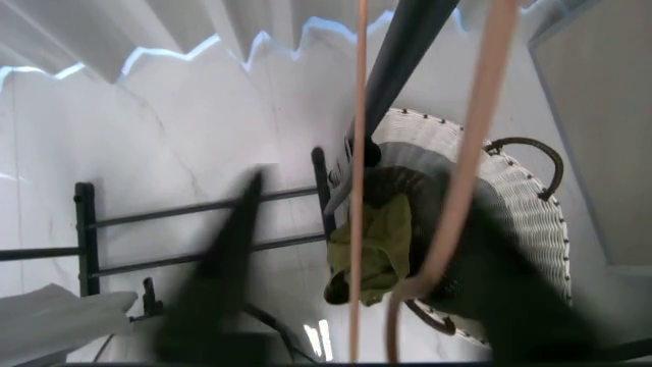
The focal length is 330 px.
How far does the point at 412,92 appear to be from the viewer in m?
1.107

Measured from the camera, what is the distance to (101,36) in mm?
922

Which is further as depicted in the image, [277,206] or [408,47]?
[277,206]

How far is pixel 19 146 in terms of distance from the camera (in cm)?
100.8

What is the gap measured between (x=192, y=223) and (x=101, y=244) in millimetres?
275

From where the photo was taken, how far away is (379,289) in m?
0.530

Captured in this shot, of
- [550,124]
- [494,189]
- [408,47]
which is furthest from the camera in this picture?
[550,124]

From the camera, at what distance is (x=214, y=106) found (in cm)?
106.0

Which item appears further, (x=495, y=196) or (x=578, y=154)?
(x=578, y=154)

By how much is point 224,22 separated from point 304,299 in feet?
2.727

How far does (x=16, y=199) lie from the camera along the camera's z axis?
98.4cm

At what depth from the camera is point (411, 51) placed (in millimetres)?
152

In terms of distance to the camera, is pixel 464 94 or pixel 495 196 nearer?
pixel 495 196

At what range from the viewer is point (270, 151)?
1.053 metres

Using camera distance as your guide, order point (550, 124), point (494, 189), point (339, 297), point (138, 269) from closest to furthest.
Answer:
point (339, 297) < point (494, 189) < point (138, 269) < point (550, 124)

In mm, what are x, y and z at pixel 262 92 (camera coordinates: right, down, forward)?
(-195, -294, 1074)

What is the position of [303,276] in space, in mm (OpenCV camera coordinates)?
(-58, 286, 1002)

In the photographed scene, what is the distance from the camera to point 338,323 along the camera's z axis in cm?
99.0

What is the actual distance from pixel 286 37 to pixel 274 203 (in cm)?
52.0

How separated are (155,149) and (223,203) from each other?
27.9cm

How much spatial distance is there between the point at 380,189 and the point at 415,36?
78.8 cm

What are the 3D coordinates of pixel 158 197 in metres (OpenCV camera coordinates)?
(-0.506, 0.046, 1.015)

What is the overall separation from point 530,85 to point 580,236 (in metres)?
0.536
